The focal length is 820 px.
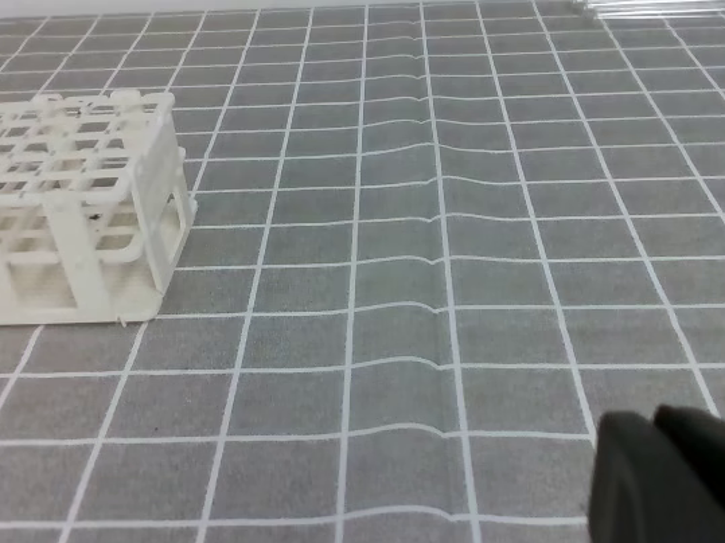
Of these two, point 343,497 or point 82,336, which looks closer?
point 343,497

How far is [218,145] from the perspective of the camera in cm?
52.0

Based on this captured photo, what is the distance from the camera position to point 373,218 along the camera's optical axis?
44.0 cm

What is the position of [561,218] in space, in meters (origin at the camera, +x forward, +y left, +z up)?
(0.433, -0.104, 0.028)

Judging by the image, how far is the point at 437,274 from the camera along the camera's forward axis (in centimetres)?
39.6

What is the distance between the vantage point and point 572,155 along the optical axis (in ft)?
1.609

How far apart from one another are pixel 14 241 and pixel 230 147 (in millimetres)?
191

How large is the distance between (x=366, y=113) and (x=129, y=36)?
0.860 ft

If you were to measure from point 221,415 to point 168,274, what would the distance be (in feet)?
0.323

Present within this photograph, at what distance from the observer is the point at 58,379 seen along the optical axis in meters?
0.342

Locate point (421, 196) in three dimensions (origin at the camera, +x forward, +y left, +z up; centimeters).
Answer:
(45.6, -3.3, 4.1)

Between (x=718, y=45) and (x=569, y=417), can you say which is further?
(x=718, y=45)

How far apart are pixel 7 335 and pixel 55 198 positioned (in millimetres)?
77

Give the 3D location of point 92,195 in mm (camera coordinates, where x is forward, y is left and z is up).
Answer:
(335, 111, 31)

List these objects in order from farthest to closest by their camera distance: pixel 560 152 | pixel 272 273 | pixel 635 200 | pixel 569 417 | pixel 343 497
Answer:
pixel 560 152 > pixel 635 200 > pixel 272 273 > pixel 569 417 > pixel 343 497

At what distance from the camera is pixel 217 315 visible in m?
0.374

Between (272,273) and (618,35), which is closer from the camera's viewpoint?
(272,273)

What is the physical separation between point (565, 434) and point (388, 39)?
1.442ft

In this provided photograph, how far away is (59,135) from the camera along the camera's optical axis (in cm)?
39.0

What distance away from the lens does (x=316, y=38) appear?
676 mm

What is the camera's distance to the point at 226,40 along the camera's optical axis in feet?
2.228

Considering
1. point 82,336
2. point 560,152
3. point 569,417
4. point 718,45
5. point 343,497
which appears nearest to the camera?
point 343,497

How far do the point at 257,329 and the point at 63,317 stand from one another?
90 millimetres
